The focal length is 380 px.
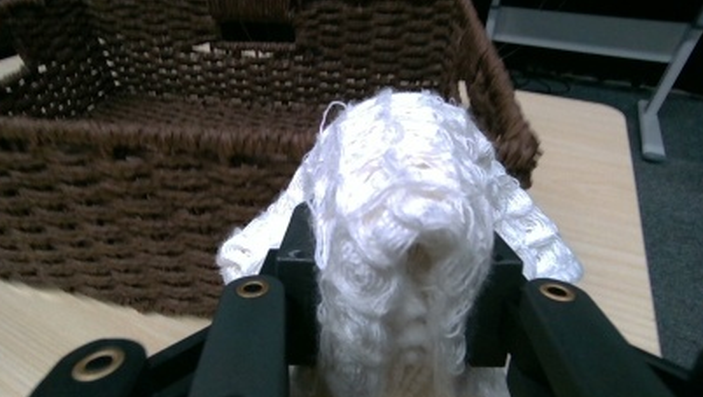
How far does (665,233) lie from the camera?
1155 millimetres

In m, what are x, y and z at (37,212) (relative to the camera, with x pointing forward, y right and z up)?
(0.185, -0.156, -0.007)

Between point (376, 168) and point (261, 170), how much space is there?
81 mm

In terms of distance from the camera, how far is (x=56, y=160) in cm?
15.8

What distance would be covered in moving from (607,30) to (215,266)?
186.2 cm

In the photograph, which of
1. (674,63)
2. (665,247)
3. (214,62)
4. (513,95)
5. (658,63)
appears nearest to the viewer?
(513,95)

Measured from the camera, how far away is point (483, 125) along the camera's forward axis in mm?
183

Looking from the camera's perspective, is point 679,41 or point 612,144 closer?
point 612,144

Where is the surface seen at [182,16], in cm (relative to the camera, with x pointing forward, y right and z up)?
(36.7, -16.5, 17.8)

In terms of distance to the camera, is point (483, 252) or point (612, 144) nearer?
point (483, 252)

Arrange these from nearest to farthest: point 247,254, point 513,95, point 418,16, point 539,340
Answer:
1. point 539,340
2. point 247,254
3. point 513,95
4. point 418,16

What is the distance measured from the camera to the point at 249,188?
0.152m

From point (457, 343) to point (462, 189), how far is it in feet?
0.102

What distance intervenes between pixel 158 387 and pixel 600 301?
0.804ft

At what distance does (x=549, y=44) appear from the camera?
1.630 meters

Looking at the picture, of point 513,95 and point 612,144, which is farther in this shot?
point 612,144

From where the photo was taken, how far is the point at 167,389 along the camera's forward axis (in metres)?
0.062

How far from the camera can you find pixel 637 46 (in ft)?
4.933

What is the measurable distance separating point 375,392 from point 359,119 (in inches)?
2.30

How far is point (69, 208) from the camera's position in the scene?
0.592 ft

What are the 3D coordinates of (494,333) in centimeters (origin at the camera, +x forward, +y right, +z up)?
(7.8, 2.9, -2.8)

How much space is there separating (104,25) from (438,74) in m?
0.344

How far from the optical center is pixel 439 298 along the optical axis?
0.236 feet
